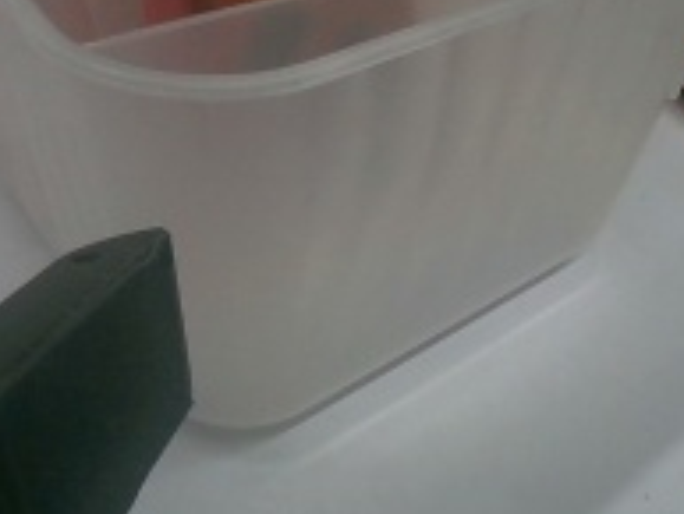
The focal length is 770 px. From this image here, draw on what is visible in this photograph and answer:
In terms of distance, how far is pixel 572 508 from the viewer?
155mm

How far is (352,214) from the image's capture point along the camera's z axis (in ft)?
0.408

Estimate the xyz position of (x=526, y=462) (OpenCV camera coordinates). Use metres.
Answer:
(0.040, 0.045, 0.163)

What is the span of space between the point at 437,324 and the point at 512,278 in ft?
0.077

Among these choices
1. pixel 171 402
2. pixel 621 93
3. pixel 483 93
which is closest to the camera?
pixel 171 402

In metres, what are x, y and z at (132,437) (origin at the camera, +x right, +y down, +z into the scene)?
(-0.023, 0.020, 0.088)

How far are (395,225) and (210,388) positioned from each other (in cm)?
4.8

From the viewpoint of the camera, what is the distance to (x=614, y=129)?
6.55 inches

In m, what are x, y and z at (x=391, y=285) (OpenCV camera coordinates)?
(0.010, 0.006, 0.150)

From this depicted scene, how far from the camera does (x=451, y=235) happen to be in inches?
5.97

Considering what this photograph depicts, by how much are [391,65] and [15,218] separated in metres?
0.142

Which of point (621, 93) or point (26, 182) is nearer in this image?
point (621, 93)

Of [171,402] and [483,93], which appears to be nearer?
[171,402]

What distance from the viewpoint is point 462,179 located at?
0.139 metres

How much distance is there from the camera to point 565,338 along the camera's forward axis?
0.189 meters

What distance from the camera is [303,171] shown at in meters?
0.109

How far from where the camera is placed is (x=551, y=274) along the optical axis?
0.205 metres

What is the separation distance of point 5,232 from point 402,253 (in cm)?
11.7

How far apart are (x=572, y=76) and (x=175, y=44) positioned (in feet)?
0.258

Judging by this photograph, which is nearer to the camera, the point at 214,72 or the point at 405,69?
the point at 405,69

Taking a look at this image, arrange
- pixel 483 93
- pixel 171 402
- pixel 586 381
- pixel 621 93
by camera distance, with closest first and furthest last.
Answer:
pixel 171 402 < pixel 483 93 < pixel 621 93 < pixel 586 381

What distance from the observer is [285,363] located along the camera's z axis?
146mm

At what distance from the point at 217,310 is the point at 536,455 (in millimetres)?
80
